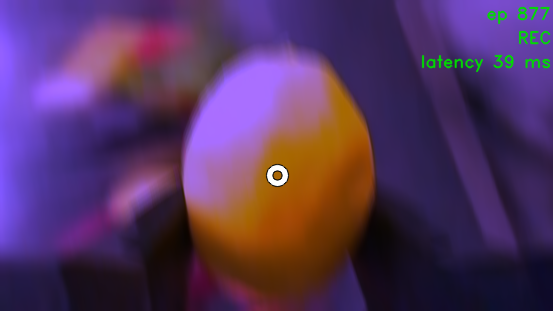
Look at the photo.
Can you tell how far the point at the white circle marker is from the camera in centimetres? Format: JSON {"value_cm": 7.2}
